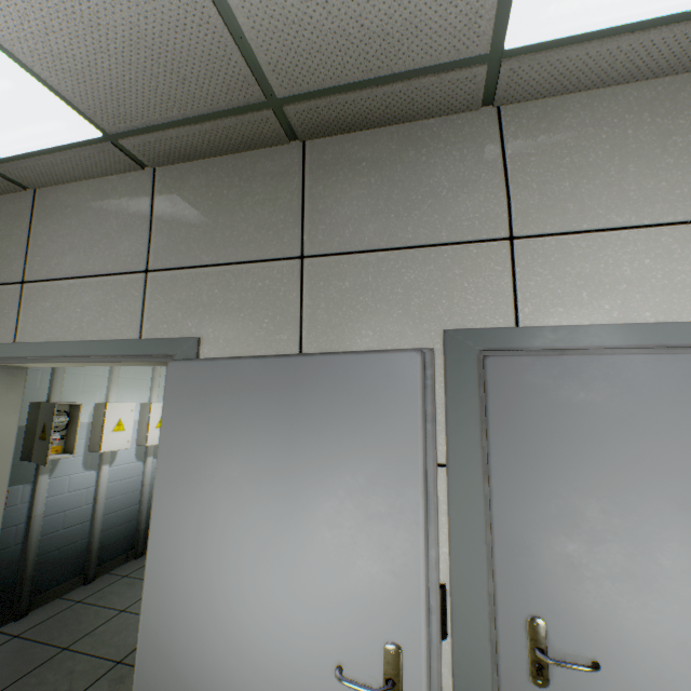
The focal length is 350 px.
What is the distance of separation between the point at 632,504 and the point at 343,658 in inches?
46.2

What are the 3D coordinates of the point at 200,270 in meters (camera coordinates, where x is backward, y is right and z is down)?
(-1.96, -0.82, -0.42)

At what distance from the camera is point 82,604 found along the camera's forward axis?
3158 millimetres

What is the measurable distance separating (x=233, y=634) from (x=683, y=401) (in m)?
1.95

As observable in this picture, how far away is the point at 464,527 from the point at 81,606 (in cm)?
372

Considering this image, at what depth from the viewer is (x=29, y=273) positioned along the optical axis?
7.52 ft

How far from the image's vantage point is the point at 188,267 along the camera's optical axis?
6.49ft

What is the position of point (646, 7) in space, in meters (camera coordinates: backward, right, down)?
(-1.25, 1.09, -1.22)

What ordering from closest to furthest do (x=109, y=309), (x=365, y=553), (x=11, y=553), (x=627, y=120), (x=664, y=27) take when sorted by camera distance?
(x=365, y=553) < (x=664, y=27) < (x=627, y=120) < (x=109, y=309) < (x=11, y=553)

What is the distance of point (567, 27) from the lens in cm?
132

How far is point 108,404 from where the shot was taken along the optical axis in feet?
11.9

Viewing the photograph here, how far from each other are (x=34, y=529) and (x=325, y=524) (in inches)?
131

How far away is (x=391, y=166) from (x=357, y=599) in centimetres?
189

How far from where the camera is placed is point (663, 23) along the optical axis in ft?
4.30

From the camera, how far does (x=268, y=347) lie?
1.77 meters

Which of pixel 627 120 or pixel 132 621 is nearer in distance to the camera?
pixel 627 120

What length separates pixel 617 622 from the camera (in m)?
1.23

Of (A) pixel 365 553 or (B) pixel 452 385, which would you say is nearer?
(A) pixel 365 553

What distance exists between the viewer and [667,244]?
1.40 m

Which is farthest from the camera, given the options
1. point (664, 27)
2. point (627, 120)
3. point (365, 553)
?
point (627, 120)

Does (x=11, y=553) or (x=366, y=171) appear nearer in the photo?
(x=366, y=171)

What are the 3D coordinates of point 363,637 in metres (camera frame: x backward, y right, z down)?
(-1.18, 0.06, 0.99)

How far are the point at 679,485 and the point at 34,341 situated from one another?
3.35m
